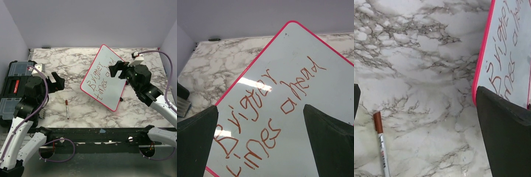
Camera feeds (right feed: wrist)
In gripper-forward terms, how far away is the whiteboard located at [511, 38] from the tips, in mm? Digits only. 240
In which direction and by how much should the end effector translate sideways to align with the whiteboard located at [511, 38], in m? right: 0.197
